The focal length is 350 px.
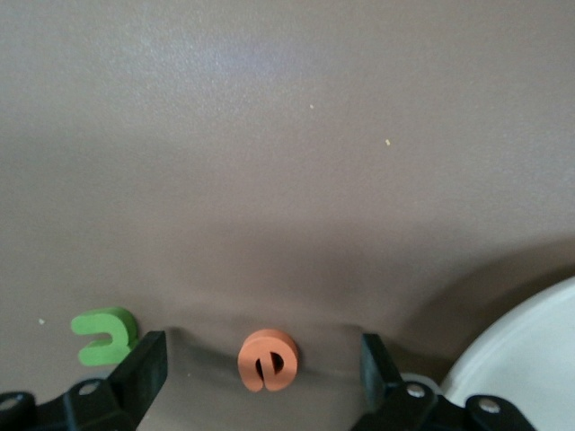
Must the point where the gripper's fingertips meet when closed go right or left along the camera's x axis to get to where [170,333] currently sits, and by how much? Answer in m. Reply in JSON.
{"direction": "left", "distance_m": 0.042}

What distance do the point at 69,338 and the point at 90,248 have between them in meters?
0.044

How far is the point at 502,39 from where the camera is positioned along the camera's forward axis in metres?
0.133

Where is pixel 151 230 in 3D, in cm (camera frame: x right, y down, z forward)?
(-5.9, 0.6, 14.8)

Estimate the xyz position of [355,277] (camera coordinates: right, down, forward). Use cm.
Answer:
(2.8, 2.6, 14.7)

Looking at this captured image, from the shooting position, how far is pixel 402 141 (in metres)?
0.139

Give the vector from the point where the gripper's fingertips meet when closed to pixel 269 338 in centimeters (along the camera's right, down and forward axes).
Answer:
(0.2, -0.8, -1.7)

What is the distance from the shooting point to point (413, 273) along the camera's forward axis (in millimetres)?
146

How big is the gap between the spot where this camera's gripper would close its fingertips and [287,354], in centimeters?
1.9

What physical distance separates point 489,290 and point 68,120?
7.46 inches

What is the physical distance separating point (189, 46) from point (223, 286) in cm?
10.0

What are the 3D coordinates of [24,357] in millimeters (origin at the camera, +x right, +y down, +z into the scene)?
(-122, 65, 158)

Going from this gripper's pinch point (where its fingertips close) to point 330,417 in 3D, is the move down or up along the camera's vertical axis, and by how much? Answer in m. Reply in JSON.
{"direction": "down", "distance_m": 0.031}

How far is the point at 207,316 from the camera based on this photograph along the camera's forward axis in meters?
0.152

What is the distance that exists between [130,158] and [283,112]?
0.066 meters

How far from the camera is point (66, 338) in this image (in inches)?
6.15

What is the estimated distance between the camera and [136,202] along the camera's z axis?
0.147 meters

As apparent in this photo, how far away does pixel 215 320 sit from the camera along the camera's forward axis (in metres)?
0.152

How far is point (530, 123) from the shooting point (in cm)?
13.6

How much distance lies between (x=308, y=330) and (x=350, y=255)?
0.125 feet

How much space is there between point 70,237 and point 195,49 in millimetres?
96

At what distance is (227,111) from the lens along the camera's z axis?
141 millimetres
